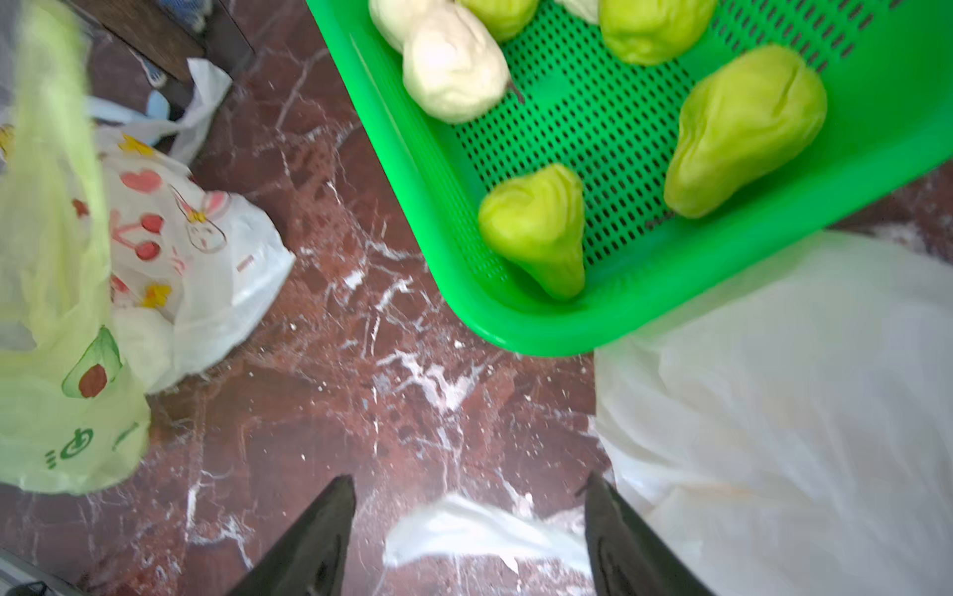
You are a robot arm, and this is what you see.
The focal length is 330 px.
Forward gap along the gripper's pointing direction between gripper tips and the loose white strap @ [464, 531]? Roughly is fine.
9 cm.

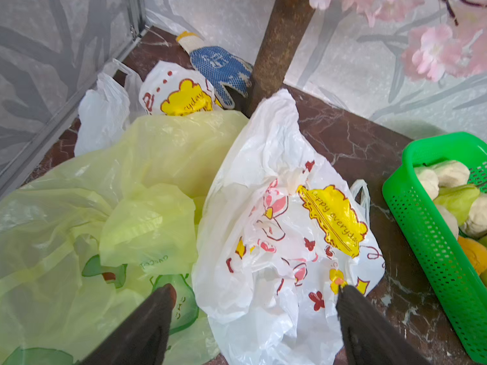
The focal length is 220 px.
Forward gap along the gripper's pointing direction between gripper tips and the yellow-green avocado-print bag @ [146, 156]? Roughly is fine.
13 cm.

